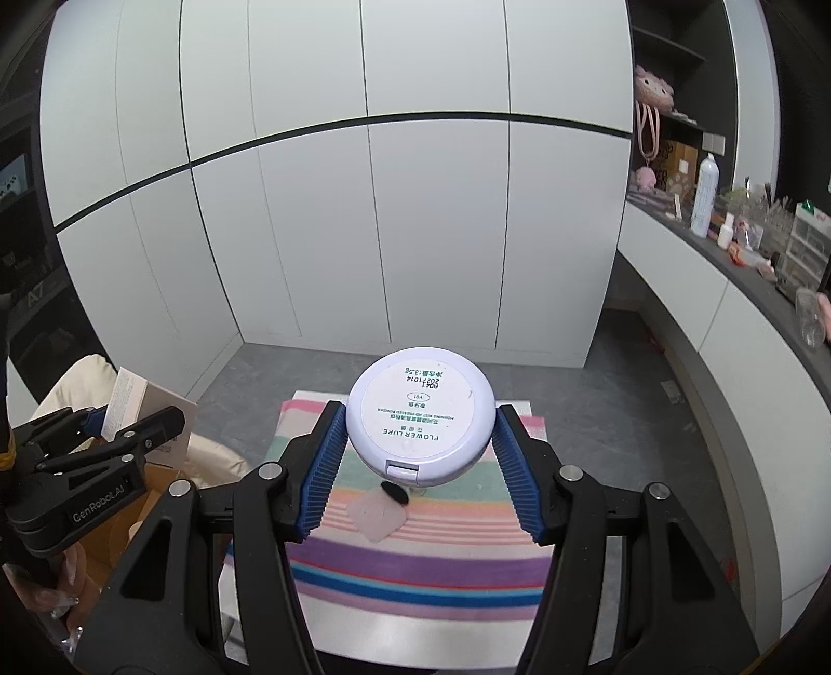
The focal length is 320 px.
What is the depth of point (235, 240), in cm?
127.4
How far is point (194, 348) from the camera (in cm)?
126.7
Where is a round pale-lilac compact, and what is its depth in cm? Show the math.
Location: (421, 421)
Endpoints: (346, 417), (495, 417)
Size in pixels = 495 - 346 = 149 px
Real size ≈ 5.3 cm
Distance = focal length * real size / size in pixels = 320 * 5.3 / 149 = 11.4 cm
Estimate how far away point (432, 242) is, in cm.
114.2
